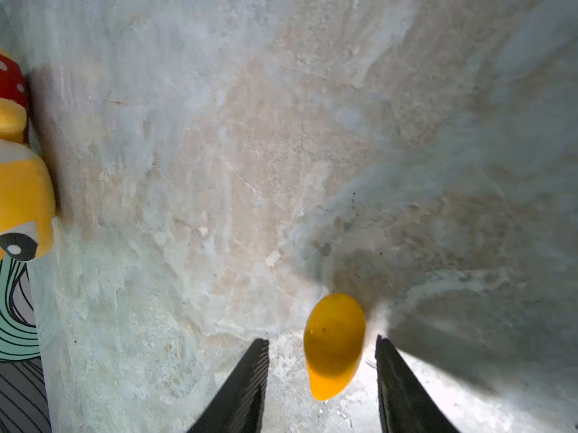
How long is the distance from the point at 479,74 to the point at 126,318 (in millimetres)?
291

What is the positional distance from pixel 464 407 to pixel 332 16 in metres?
0.149

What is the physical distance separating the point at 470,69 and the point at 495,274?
63 millimetres

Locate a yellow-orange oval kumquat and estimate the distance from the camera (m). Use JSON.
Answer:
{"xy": [334, 344], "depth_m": 0.090}

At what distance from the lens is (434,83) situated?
0.077 metres

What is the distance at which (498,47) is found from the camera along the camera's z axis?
2.62 inches

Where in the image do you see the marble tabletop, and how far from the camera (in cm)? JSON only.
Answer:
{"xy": [188, 187], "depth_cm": 16.0}

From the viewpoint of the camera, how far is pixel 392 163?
0.290ft

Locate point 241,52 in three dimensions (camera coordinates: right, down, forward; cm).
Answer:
(-2.2, -7.5, 12.2)

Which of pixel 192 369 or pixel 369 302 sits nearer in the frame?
pixel 369 302

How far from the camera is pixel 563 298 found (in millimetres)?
65

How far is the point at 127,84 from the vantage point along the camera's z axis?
18.2 cm

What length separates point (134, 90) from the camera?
17.8 cm

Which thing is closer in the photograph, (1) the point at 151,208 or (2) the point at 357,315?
(2) the point at 357,315

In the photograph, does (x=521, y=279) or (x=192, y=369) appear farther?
(x=192, y=369)

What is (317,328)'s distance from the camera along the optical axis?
0.306 feet

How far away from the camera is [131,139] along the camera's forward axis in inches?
7.44

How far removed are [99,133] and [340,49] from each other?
0.691 ft

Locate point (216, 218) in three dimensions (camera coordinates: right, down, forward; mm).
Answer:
(-41, 1, 149)
